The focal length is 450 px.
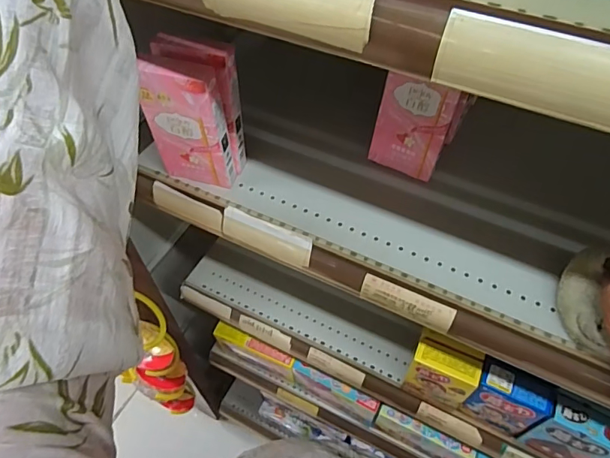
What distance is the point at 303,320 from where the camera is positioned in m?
0.783

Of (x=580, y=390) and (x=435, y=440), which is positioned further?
(x=435, y=440)

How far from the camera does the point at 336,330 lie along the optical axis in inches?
30.42

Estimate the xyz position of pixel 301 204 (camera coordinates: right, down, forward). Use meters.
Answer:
(-0.004, -0.029, 0.546)

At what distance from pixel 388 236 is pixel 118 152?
12.91 inches

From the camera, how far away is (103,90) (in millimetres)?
254

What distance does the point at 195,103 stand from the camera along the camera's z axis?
45.1 centimetres

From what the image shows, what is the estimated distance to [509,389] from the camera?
578mm

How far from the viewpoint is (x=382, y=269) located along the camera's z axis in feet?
1.613

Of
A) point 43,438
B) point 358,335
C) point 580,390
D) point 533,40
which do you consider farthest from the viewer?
point 358,335

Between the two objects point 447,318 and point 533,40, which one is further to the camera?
point 447,318

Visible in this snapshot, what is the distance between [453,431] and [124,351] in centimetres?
64.1

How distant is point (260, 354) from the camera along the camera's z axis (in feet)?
3.050

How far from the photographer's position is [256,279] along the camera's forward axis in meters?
0.837

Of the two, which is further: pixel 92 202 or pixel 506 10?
pixel 506 10

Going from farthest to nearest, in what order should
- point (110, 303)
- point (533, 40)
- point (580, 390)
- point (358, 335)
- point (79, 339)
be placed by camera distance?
1. point (358, 335)
2. point (580, 390)
3. point (533, 40)
4. point (110, 303)
5. point (79, 339)

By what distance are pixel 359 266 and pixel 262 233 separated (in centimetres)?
11.9

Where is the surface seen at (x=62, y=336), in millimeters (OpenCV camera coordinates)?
(-94, 42, 178)

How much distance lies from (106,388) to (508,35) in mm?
267

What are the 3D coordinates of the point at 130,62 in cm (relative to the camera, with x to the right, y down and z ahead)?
(-10.2, -9.7, 26.5)

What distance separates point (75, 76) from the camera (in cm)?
22.3

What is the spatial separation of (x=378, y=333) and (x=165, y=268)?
18.21 inches

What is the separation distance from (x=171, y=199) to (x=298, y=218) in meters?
0.164
